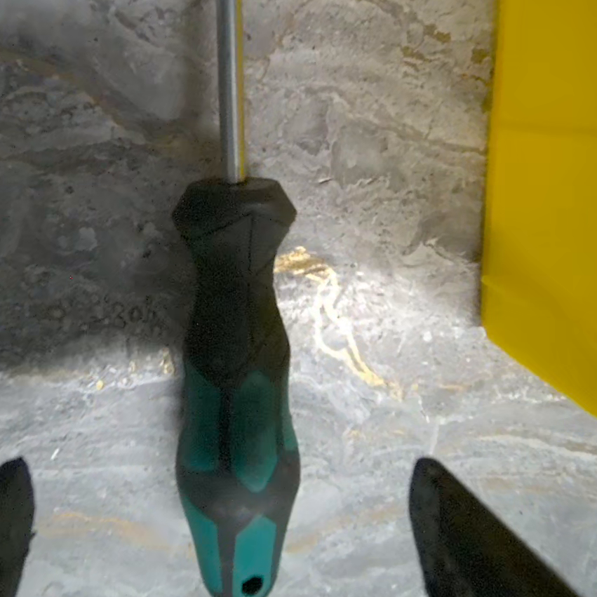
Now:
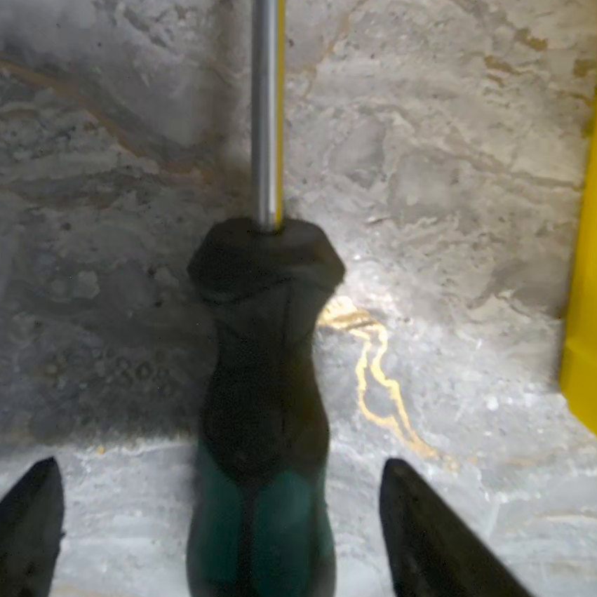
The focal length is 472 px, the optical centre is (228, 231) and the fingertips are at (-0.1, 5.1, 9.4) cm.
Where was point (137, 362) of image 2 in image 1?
[130, 306]
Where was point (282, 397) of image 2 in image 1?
[250, 313]
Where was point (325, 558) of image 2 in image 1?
[288, 452]
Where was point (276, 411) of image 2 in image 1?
[245, 323]
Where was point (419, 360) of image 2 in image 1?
[365, 299]
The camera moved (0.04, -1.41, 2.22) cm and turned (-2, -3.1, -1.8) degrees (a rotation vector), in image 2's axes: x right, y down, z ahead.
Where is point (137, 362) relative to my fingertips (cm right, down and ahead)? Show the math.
Match in image 1: (130, 306)
Lens distortion: small
Without the rotation = (130, 306) rotated by (2, 3.1, 1.8) degrees = (155, 286)
Shift in y = 286 − 362 = -76 px
Pixels from centre = 286 − 231 = 55 px
Depth = (focal length × move down − pixels from centre × move ahead) / shift = (472 × (-1.41) − 55 × 2.22) / (-76) = (-665.52 − 122.1) / (-76) = -787.62 / (-76) = 10.4 cm
Right of the camera ≈ -2.0 cm
Down from the camera ≈ 2.7 cm
Offset = (right, down, depth) − fingertips = (-2.0, 2.7, 10.4) − (-0.1, 5.1, 9.4) = (-1.9, -2.4, 1.0) cm
Between the fingers? no
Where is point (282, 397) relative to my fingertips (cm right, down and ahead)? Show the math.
Match in image 1: (250, 313)
Lens distortion: small
Without the rotation = (250, 313) rotated by (2, 3.1, 1.8) degrees = (273, 297)
Shift in y = 297 − 397 = -100 px
Pixels from centre = 297 − 231 = 66 px
Depth = (focal length × move down − pixels from centre × move ahead) / shift = (472 × (-1.41) − 66 × 2.22) / (-100) = (-665.52 − 146.52) / (-100) = -812.04 / (-100) = 8.1 cm
Right of the camera ≈ 0.9 cm
Down from the camera ≈ 2.7 cm
Offset = (right, down, depth) − fingertips = (0.9, 2.7, 8.1) − (-0.1, 5.1, 9.4) = (1.0, -2.4, -1.3) cm
Between the fingers? no
